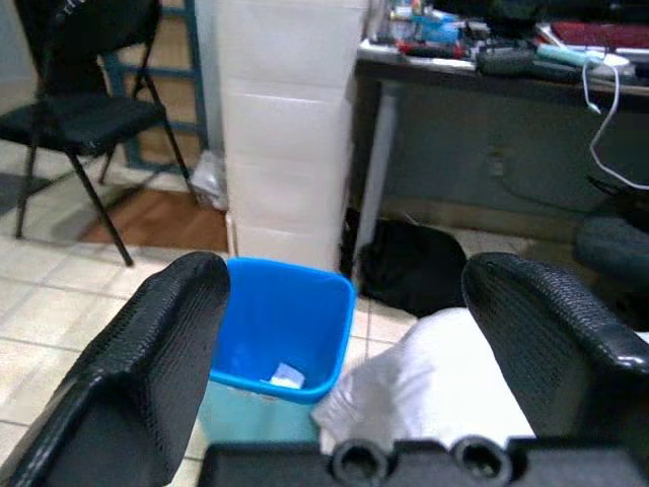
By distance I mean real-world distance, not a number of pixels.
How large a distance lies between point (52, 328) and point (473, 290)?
4.048 ft

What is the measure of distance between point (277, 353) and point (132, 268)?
61.3cm

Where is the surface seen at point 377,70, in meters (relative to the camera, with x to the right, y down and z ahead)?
(0.105, -0.328, 0.799)

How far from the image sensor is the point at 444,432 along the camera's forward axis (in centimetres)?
38.2

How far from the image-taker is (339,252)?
115.7 cm

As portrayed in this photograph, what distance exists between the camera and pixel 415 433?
38.8cm

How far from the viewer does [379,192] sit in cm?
101.1

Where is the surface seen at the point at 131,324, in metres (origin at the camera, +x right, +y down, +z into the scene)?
(-0.031, 0.013, 0.066)

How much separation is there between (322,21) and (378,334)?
2.461ft

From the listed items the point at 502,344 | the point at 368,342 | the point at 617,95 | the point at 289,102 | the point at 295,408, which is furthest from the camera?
the point at 368,342

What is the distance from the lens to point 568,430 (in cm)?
6.7

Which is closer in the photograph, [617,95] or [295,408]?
[295,408]

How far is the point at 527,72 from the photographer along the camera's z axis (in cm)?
76.5

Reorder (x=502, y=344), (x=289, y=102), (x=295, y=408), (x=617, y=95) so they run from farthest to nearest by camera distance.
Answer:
(x=289, y=102), (x=617, y=95), (x=295, y=408), (x=502, y=344)

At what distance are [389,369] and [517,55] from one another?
61.5 centimetres

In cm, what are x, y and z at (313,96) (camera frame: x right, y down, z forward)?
(-2.0, -30.7, 88.6)

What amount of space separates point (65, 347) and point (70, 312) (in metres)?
0.120

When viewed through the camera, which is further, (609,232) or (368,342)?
(368,342)

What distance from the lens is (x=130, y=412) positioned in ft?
0.203

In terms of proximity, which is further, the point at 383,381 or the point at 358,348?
the point at 358,348

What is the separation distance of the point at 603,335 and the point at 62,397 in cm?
7.9

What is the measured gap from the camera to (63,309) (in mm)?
1116

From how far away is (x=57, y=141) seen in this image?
1070 mm
